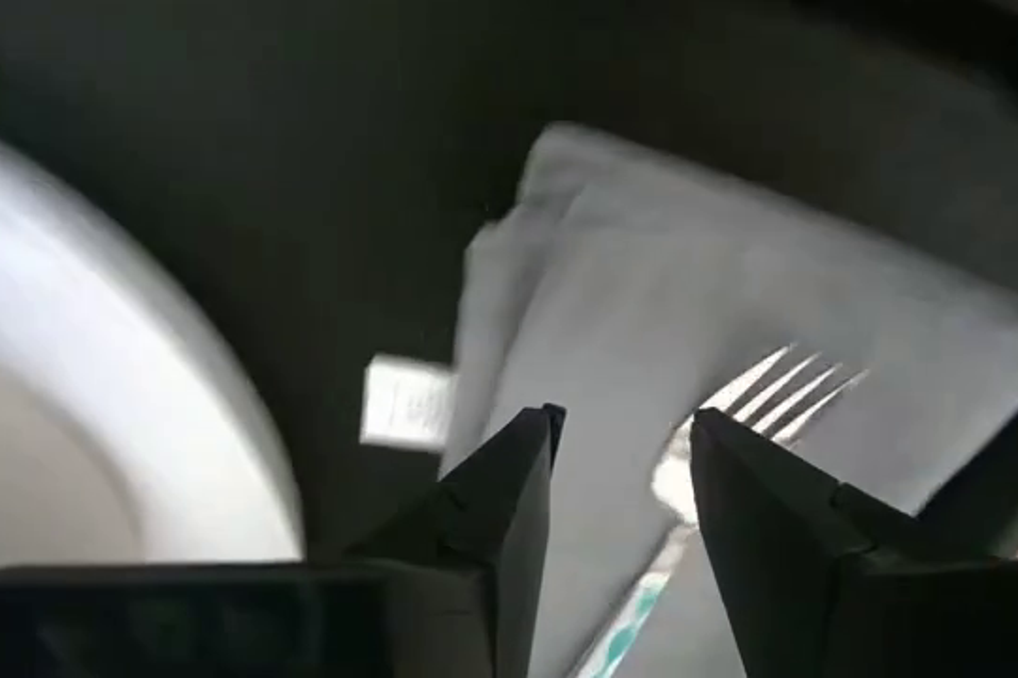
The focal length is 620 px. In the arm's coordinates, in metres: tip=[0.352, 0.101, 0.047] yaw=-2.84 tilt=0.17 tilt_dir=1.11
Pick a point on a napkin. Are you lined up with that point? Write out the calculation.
Napkin: pixel (651, 272)
Where the gripper would land: (640, 331)
Error right in the image ≈ 0.002 m
Error up in the image ≈ 0.015 m
Image right, in the arm's axes = (cos(yaw), sin(yaw)) = (cos(-2.84), sin(-2.84)) = (-0.955, -0.297)
Image up, in the arm's axes = (-sin(yaw), cos(yaw)) = (0.297, -0.955)
Move = error right · image right + error up · image up = 0.002 · (-0.955, -0.297) + 0.015 · (0.297, -0.955) = (0.003, -0.015) m
Target = tip + move = (0.352, 0.101) + (0.003, -0.015) = (0.355, 0.086) m
Distance to move = √(0.003² + (-0.015)²) = 0.015 m
Lined up (within 0.02 m)? 0.015 < 0.02, so yes
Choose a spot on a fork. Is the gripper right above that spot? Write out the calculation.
Fork: pixel (781, 394)
Where the gripper would land: (640, 331)
Error right in the image ≈ 0.037 m
Error up in the image ≈ -0.017 m
Image right, in the arm's axes = (cos(yaw), sin(yaw)) = (cos(-2.84), sin(-2.84)) = (-0.955, -0.297)
Image up, in the arm's axes = (-sin(yaw), cos(yaw)) = (0.297, -0.955)
Move = error right · image right + error up · image up = 0.037 · (-0.955, -0.297) + (-0.017) · (0.297, -0.955) = (-0.040, 0.005) m
Target = tip + move = (0.352, 0.101) + (-0.040, 0.005) = (0.312, 0.106) m
Distance to move = √((-0.040)² + 0.005²) = 0.040 m
Lined up (within 0.02 m)? 0.040 ≥ 0.02, so no
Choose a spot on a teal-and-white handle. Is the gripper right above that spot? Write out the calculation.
Teal-and-white handle: pixel (613, 641)
Where the gripper would land: (640, 331)
Error right in the image ≈ -0.003 m
Error up in the image ≈ -0.117 m
Image right, in the arm's axes = (cos(yaw), sin(yaw)) = (cos(-2.84), sin(-2.84)) = (-0.955, -0.297)
Image up, in the arm's axes = (-sin(yaw), cos(yaw)) = (0.297, -0.955)
Move = error right · image right + error up · image up = -0.003 · (-0.955, -0.297) + (-0.117) · (0.297, -0.955) = (-0.032, 0.113) m
Target = tip + move = (0.352, 0.101) + (-0.032, 0.113) = (0.320, 0.214) m
Distance to move = √((-0.032)² + 0.113²) = 0.117 m
Lined up (within 0.02 m)? 0.117 ≥ 0.02, so no
